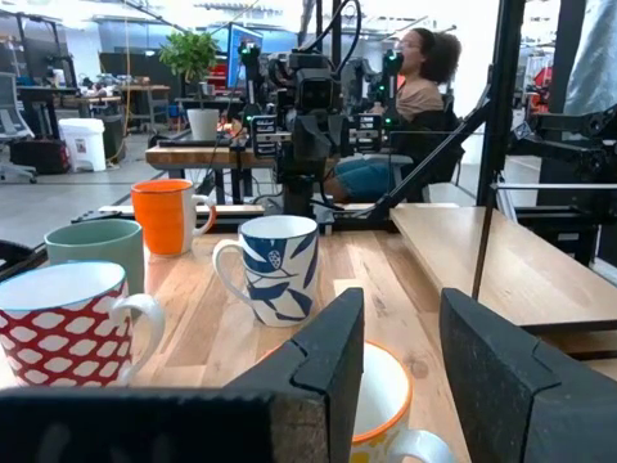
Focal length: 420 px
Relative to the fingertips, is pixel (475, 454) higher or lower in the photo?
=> Pixel (475, 454) is lower in the photo.
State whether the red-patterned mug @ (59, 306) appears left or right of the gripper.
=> That's left.
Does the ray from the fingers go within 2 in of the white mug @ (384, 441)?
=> No.
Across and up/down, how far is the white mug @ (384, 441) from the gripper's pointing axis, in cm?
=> The in-plane displacement from the gripper axis to the white mug @ (384, 441) amounts to 0.3 cm to the left and 9.3 cm down.
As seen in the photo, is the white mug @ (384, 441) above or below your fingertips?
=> In the photo, the white mug @ (384, 441) is below the fingertips.
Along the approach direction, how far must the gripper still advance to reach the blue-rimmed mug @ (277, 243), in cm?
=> Approx. 29.0 cm.
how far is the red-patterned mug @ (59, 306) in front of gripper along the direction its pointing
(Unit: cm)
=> Roughly 14.4 cm.
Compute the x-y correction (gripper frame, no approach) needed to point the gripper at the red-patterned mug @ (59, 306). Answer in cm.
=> Go 21.7 cm to the left and 8.3 cm down.
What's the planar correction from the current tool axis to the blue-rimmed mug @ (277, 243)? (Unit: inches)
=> The sideways and vertical offset from the gripper's axis to the blue-rimmed mug @ (277, 243) is 4.1 in to the left and 3.7 in down.
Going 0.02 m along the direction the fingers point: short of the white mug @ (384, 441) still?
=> Yes.
